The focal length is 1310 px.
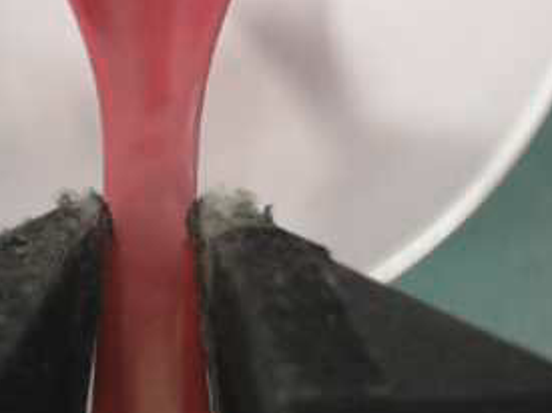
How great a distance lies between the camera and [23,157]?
0.725ft

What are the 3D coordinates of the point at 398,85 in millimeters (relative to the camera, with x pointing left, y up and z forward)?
(-19, 19, 205)

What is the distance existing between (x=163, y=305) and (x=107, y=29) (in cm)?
3.9

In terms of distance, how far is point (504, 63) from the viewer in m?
0.189

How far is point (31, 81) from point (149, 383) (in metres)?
0.090

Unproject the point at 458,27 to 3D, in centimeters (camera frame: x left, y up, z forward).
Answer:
(-2.7, 2.7, 19.8)

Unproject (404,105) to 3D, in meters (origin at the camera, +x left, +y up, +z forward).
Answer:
(-0.020, 0.016, 0.203)

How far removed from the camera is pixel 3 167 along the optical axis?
0.220 metres

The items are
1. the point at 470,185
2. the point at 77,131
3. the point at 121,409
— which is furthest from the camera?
the point at 77,131

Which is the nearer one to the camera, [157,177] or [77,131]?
[157,177]

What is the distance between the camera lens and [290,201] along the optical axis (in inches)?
8.23

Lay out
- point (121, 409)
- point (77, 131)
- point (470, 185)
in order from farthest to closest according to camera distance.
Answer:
point (77, 131)
point (470, 185)
point (121, 409)

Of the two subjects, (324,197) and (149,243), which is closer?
(149,243)

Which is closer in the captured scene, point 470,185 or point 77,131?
point 470,185

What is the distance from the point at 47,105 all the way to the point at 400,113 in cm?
6.3

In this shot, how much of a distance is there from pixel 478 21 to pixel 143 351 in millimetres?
75

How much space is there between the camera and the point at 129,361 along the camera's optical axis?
156mm

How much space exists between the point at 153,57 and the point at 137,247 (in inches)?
1.04

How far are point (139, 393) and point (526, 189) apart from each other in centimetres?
12.2

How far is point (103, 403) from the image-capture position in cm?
15.5

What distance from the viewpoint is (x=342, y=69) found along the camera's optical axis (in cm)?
21.4

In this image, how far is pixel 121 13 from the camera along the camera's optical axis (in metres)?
0.172

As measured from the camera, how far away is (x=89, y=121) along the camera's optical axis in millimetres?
224
